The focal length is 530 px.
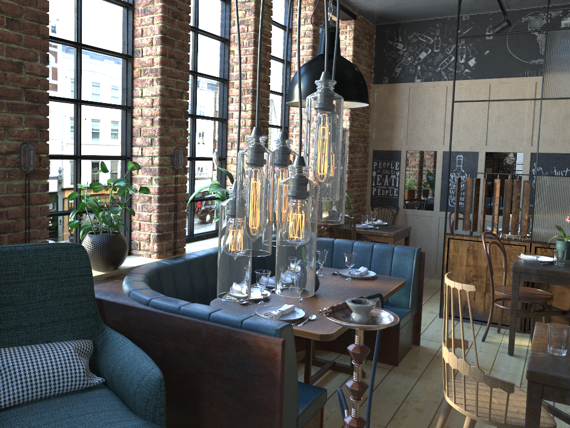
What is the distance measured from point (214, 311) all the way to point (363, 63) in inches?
208

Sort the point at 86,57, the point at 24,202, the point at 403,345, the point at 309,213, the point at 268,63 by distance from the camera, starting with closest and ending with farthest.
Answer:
1. the point at 309,213
2. the point at 24,202
3. the point at 86,57
4. the point at 403,345
5. the point at 268,63

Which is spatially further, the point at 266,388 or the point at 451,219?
the point at 451,219

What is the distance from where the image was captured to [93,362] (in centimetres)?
250

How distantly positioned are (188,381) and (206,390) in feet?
0.35

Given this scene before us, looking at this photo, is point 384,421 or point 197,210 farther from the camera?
point 197,210

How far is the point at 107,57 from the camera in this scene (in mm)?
3347

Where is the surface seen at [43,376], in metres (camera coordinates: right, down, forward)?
(-1.00, 0.68, 2.14)

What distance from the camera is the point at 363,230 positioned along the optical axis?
6.16m

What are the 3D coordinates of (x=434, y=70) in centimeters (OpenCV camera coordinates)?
(188, -183, 699)

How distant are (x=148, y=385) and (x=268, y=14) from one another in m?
3.57

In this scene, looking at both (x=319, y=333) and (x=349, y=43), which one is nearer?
(x=319, y=333)

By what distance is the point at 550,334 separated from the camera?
2.42 metres

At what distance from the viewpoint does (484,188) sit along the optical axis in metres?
5.16

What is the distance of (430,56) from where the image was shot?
23.0 ft

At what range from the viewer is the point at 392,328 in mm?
4091

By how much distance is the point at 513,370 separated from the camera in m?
4.20

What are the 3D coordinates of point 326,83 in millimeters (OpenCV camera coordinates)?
(85, -268, 1108)

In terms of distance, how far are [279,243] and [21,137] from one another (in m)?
2.00

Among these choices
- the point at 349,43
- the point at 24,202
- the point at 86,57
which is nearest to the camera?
the point at 24,202

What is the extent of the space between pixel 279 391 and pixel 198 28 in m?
3.06

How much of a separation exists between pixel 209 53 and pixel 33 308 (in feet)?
9.08

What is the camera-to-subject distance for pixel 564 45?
483 cm
